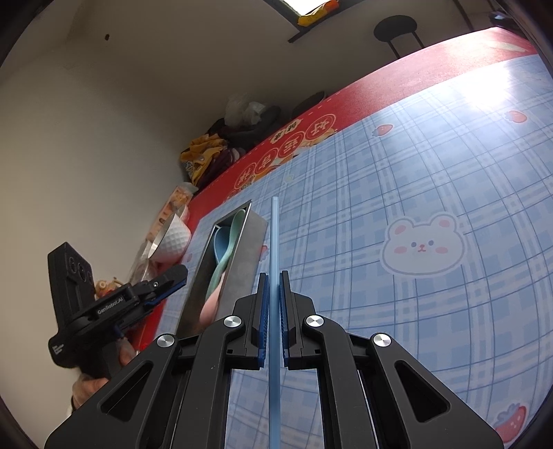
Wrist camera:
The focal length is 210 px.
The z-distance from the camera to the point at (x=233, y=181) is 54.4 cm.
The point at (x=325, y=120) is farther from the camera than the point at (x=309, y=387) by 23.7 cm.
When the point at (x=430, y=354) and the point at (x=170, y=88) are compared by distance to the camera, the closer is the point at (x=430, y=354).
